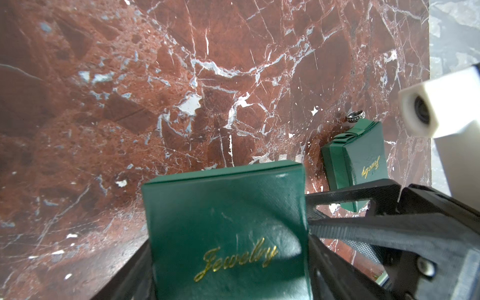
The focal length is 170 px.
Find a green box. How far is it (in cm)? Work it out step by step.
Location: (227, 218)
Edge pixels: (149, 238), (307, 229)
Span in pixels = √((307 - 149)² + (238 - 229)²) = 158 px
Physical span ≈ 8.1 cm
Distance from the camera = focal length · physical span / span in pixels = 170 · 8.1 / 158 = 8.7 cm
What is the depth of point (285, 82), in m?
0.195
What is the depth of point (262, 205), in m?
0.087
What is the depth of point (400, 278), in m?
0.096
